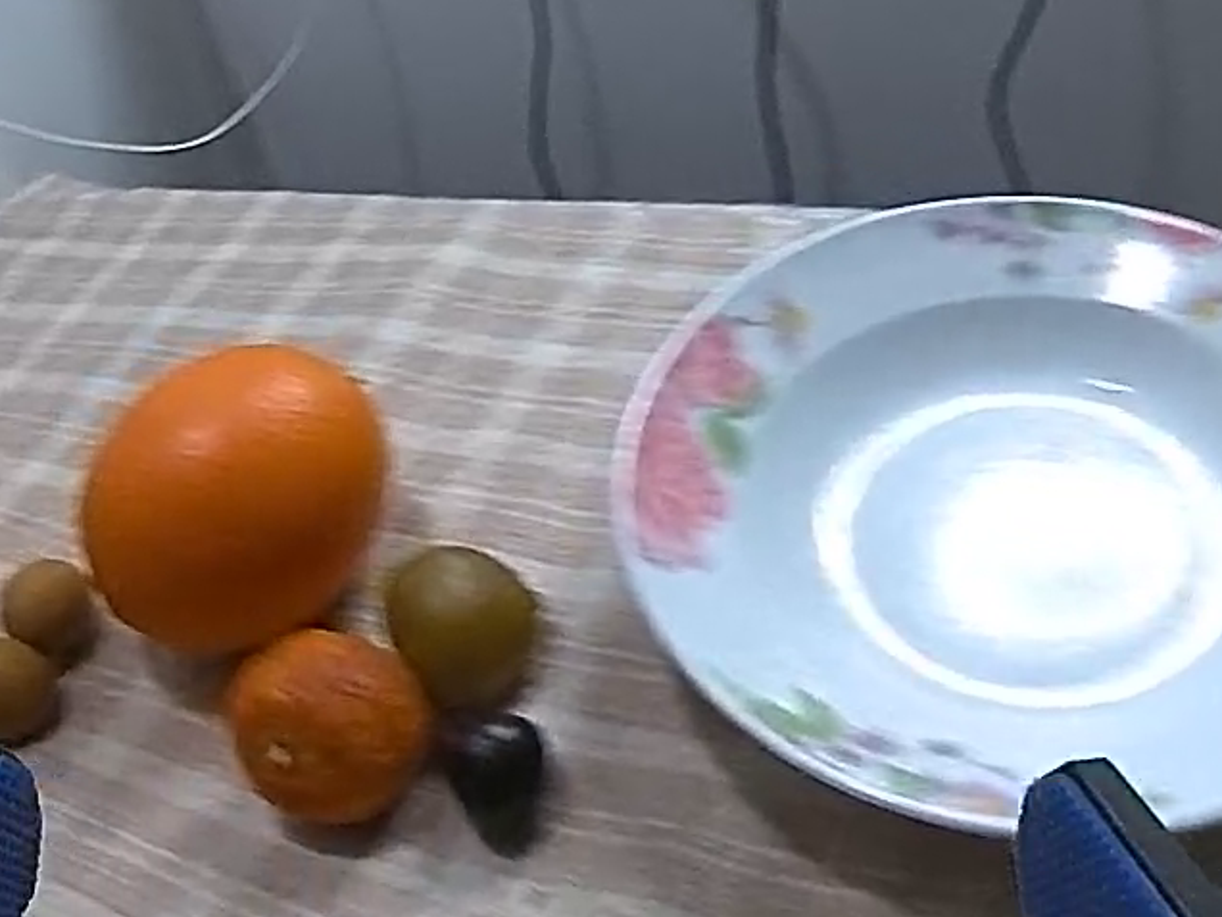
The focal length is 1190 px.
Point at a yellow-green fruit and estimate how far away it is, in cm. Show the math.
Location: (464, 619)
Opposite edges: (417, 555), (515, 691)
Span in the image = √((515 - 417)² + (691 - 555)²) = 168 px
True span ≈ 3.5 cm
Depth = focal length · true span / span in the image = 1190 · 3.5 / 168 = 24.8 cm
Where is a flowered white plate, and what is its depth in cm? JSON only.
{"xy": [975, 498], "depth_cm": 25.1}
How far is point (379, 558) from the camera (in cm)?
28.9
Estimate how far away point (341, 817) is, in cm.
22.1
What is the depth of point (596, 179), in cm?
61.0
